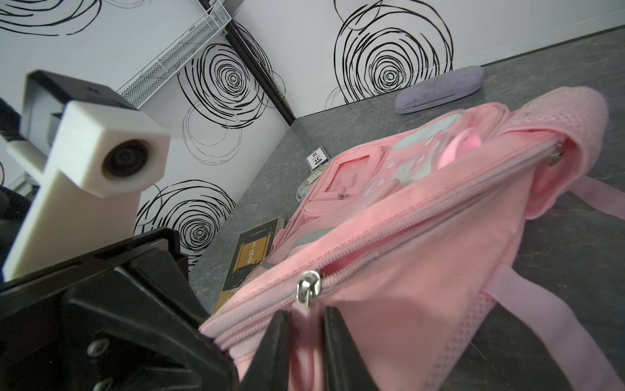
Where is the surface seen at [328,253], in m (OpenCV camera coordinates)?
(0.010, 0.024, 0.093)

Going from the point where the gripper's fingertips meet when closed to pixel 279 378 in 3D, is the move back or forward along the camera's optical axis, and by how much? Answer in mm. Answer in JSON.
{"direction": "back", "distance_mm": 33}

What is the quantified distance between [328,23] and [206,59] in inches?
15.77

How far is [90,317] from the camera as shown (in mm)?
93

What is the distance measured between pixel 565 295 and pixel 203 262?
0.686 meters

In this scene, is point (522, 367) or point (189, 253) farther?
point (189, 253)

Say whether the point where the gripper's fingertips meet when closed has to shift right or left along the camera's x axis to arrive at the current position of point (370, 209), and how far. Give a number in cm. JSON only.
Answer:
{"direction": "right", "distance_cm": 3.3}

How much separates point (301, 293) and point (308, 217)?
1.003ft

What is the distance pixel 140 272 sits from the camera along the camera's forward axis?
0.113 meters

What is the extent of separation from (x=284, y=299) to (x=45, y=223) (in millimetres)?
108

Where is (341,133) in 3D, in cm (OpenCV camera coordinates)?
(10.1, -15.6, 60.7)

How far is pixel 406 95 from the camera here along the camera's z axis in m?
0.477

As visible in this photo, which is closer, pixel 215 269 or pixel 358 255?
pixel 358 255

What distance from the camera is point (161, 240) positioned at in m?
0.155

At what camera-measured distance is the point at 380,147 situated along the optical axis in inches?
15.15

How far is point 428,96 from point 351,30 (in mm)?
287

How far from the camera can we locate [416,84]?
1.539 ft

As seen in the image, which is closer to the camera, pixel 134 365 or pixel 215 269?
pixel 134 365

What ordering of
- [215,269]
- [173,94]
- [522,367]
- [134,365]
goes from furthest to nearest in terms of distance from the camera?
1. [173,94]
2. [215,269]
3. [522,367]
4. [134,365]

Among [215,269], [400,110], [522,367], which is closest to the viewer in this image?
[522,367]

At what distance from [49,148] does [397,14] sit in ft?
2.075

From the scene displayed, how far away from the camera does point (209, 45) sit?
2.332ft

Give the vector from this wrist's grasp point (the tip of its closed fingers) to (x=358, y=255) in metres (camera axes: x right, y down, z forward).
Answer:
(0.025, -0.025, 0.003)

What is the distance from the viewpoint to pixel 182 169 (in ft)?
2.221

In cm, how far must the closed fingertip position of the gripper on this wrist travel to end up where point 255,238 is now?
44.2

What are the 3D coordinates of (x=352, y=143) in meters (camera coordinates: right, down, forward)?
(0.119, -0.118, 0.550)

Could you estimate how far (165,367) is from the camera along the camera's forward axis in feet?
0.355
